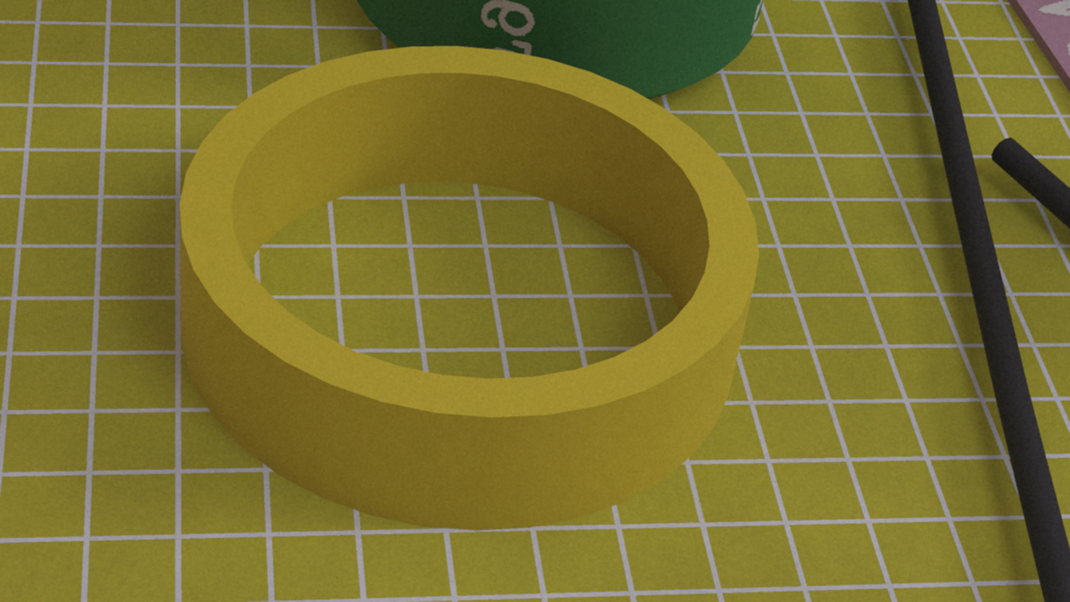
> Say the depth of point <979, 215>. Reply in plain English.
Approximately 374 millimeters.
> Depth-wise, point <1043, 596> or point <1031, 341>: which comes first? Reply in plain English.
Closer: point <1043, 596>
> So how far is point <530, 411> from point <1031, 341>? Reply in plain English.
Roughly 106 millimeters.
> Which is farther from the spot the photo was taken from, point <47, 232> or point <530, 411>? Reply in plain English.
It's point <47, 232>.
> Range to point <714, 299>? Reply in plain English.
About 324 millimeters from the camera.
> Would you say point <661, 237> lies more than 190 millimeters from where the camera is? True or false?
True
